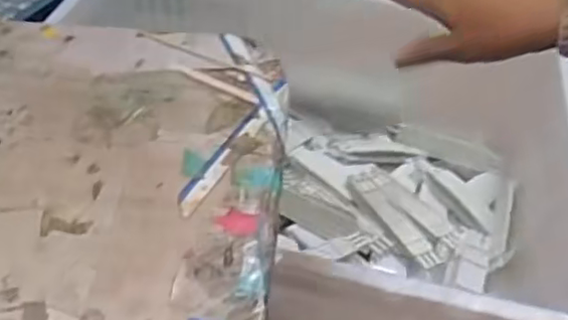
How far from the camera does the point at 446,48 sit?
1.684 feet

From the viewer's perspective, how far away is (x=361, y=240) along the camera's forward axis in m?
0.95

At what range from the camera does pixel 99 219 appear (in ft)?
1.37

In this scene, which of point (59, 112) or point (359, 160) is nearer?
point (59, 112)

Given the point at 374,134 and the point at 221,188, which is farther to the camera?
the point at 374,134

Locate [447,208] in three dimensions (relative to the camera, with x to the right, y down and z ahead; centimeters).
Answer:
(26.5, 7.9, 110.3)

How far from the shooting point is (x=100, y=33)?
1.938ft

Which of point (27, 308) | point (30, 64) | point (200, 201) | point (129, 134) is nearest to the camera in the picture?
point (27, 308)

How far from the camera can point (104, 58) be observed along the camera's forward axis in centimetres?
55.4

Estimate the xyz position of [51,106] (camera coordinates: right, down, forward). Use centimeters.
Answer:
(-19.1, -4.4, 50.2)

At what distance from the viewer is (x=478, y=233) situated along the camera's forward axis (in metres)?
1.03

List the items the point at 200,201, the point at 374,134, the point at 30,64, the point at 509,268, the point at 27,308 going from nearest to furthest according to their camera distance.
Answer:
the point at 27,308
the point at 200,201
the point at 30,64
the point at 509,268
the point at 374,134

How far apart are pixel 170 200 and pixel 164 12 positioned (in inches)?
36.02

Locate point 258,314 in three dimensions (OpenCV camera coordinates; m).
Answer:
(-0.016, 0.090, 0.375)

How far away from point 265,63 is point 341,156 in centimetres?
60.6

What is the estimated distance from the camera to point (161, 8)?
1.26 m

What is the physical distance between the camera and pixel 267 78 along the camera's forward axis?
21.26 inches

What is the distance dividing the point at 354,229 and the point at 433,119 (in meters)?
0.32

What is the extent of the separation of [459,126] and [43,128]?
2.829 ft

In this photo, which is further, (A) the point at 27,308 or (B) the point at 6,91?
(B) the point at 6,91

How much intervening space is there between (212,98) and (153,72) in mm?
65

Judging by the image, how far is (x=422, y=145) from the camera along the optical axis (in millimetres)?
1195
